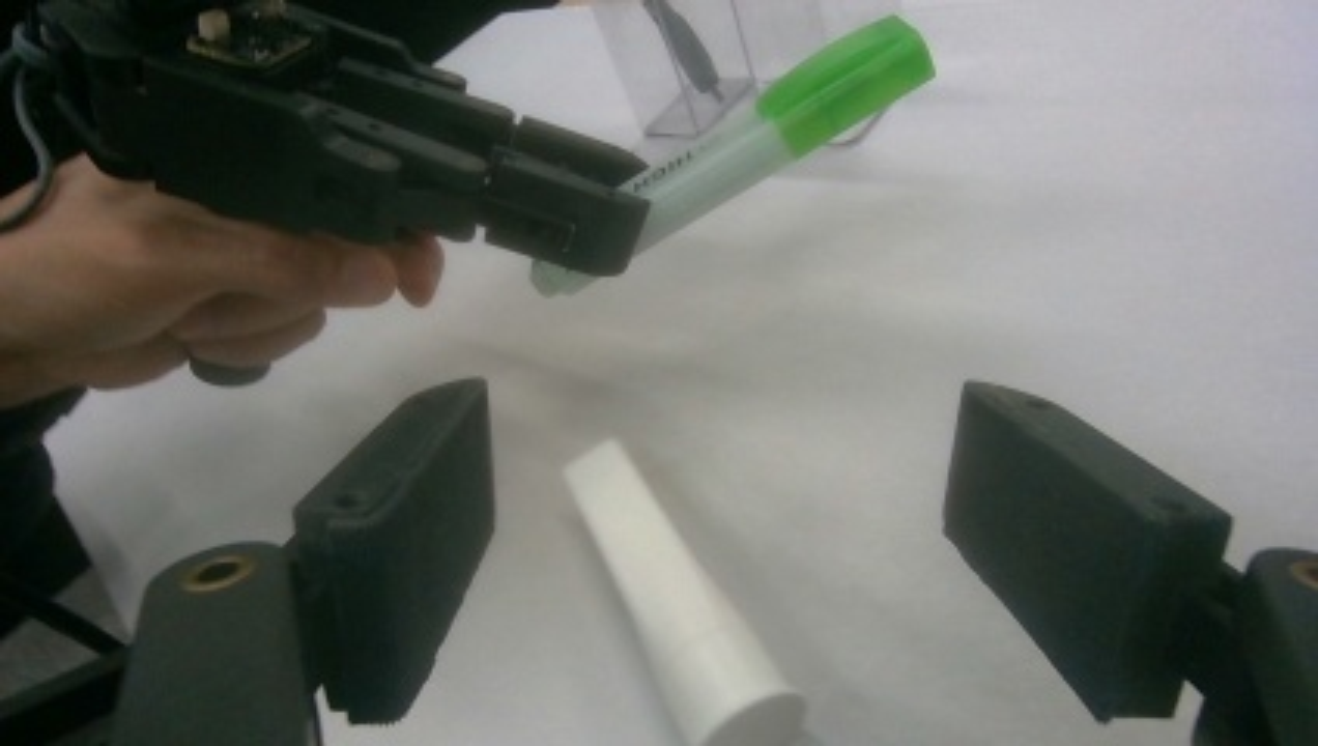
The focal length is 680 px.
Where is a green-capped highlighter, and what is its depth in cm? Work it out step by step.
Location: (871, 66)
Edges: (649, 200), (921, 37)
Apparent size = sqrt((921 - 649)**2 + (200 - 37)**2) = 317 px
Real size ~ 7.9 cm
Distance from the camera = focal length * real size / apparent size = 680 * 7.9 / 317 = 16.9 cm
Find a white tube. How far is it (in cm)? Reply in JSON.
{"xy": [735, 707], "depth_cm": 12.9}
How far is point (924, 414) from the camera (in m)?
0.19
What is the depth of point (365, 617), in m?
0.07
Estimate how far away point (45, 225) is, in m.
0.17
